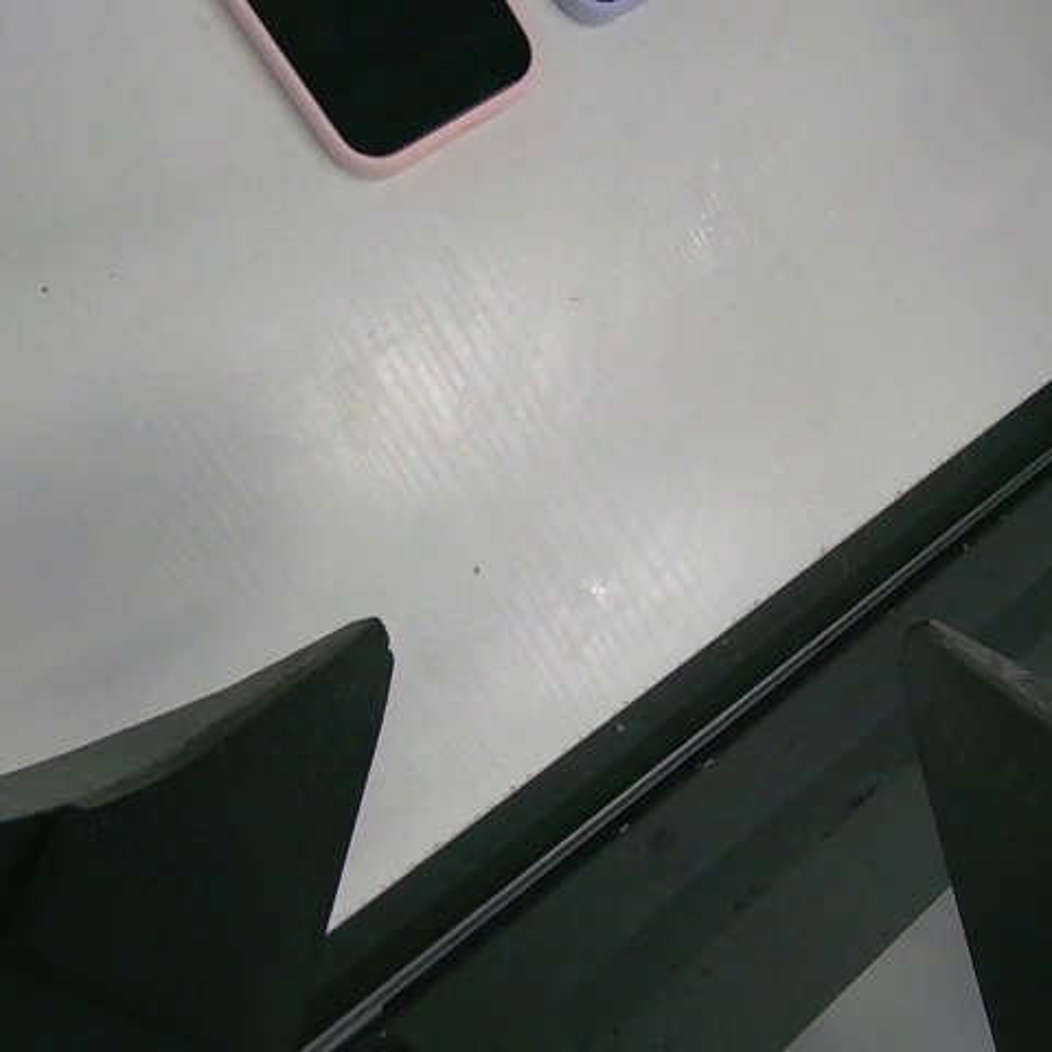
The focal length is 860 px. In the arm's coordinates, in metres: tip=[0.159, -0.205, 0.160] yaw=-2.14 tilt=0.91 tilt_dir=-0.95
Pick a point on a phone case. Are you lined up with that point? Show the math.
Phone case: pixel (364, 165)
Spot straight below the gripper: (452, 565)
Gap right in the picture ≈ -0.028 m
Gap up in the picture ≈ 0.121 m
Picture right, in the arm's axes = (cos(yaw), sin(yaw)) = (cos(-2.14), sin(-2.14)) = (-0.539, -0.842)
Picture up, in the arm's axes = (-sin(yaw), cos(yaw)) = (0.842, -0.539)
Move = gap right × picture right + gap up × picture up = -0.028 × (-0.539, -0.842) + 0.121 × (0.842, -0.539) = (0.117, -0.042) m
Goal = tip + move = (0.159, -0.205) + (0.117, -0.042) = (0.276, -0.247) m
Distance to move = √(0.117² + (-0.042)²) = 0.124 m
Lined up (within 0.02 m)? 0.124 ≥ 0.02, so no
